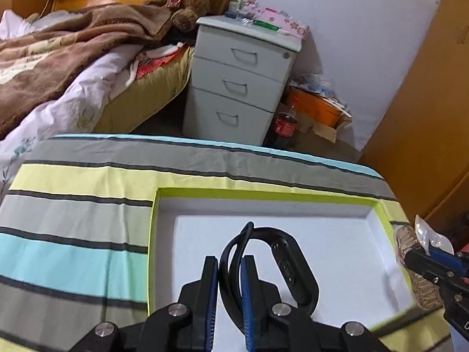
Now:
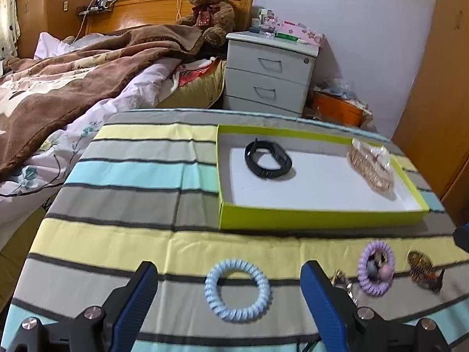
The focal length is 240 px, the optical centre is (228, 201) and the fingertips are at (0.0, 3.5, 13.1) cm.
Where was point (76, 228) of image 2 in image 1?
out of view
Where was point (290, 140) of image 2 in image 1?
[255, 203]
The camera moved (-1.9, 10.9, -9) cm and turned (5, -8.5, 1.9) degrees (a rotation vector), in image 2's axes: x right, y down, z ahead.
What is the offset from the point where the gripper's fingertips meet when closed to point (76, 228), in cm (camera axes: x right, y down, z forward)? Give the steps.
Same point in image 1: out of view, so can't triangulate
Depth by eye ≈ 20.6 cm
Right of the camera ≈ -15.3 cm
Down from the camera ≈ 2.7 cm
Offset = (right, down, depth) - fingertips = (-15.3, 2.7, 20.6) - (0.0, 3.5, 13.1) = (-15.3, -0.8, 7.5) cm
Between the fingers? no
